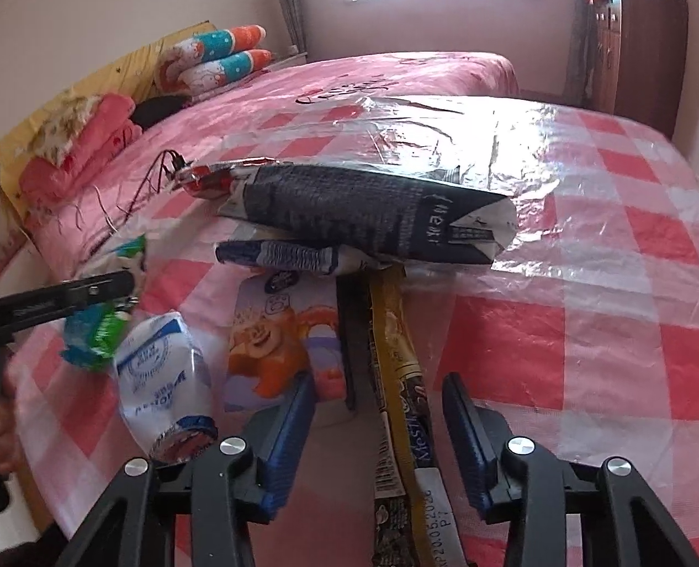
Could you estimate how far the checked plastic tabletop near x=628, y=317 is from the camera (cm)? 12.9 cm.
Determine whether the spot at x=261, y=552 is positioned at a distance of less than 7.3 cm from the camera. No.
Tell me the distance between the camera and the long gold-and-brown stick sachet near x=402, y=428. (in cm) 10.5 cm.
